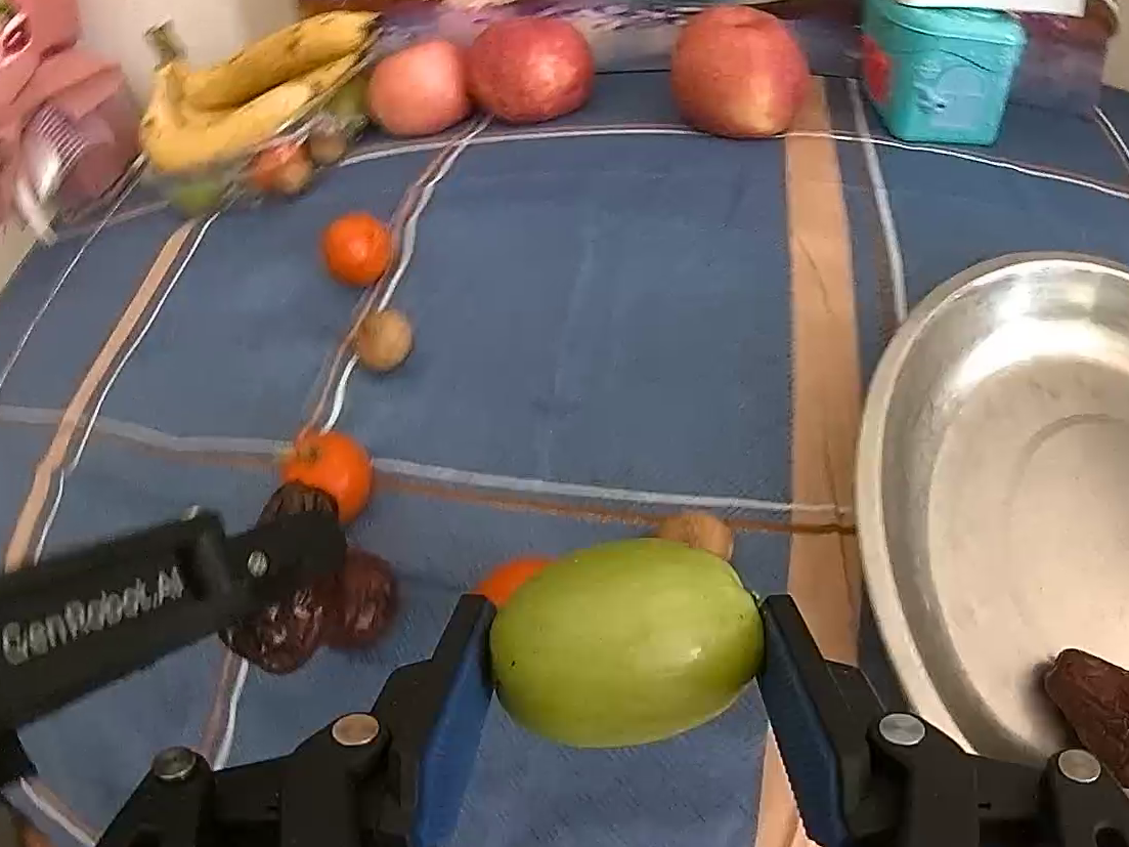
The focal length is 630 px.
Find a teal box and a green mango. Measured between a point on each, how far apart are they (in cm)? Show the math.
Teal box: pixel (939, 71), depth ≈ 25.5 cm
Green mango: pixel (625, 643), depth ≈ 9.9 cm
Offset in the image plane ≈ 28.3 cm
Depth offset = 25.5 − 9.9 = 15.6 cm
Total distance = √(offset in the image plane² + depth offset²) = √(28.3² + 15.6²) = 32.3 cm
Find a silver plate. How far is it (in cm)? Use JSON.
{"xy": [1052, 422], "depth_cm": 20.5}
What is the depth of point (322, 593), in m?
0.170
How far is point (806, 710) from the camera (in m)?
0.082
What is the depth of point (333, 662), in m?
0.200
